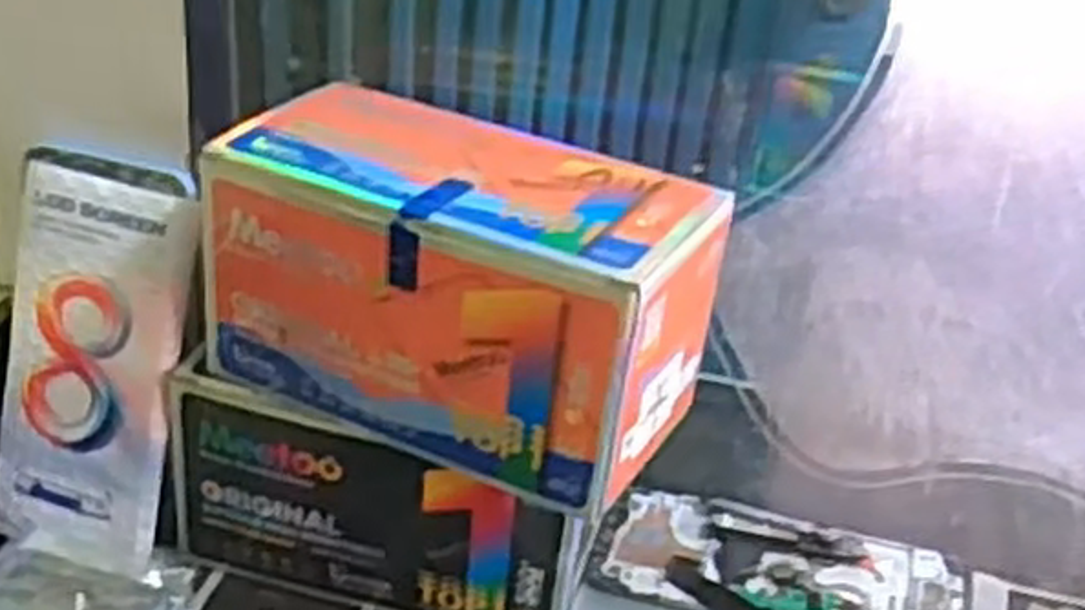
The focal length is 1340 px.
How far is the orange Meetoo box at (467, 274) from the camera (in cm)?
51.1
